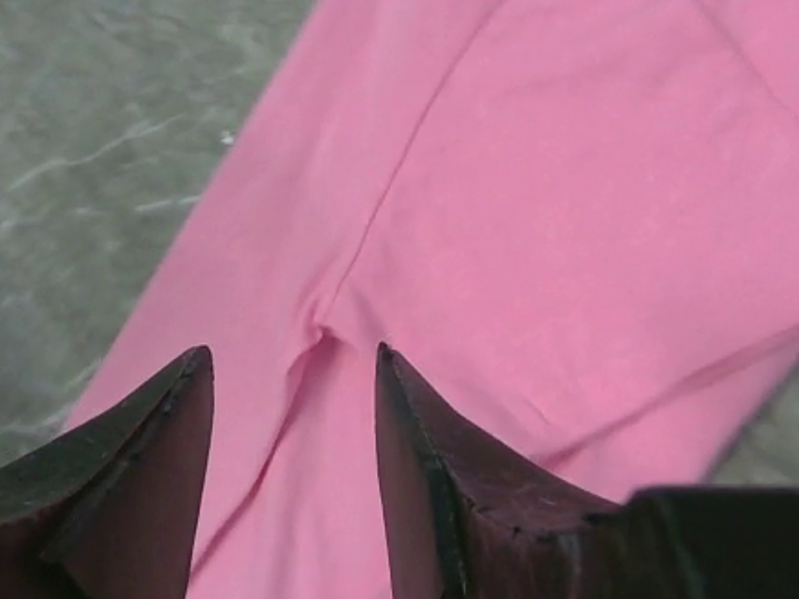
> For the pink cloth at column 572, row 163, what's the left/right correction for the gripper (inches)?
4.4 inches right
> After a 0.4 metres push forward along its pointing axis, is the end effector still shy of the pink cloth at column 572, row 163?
no
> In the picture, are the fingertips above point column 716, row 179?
no
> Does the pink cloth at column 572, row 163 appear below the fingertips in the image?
no
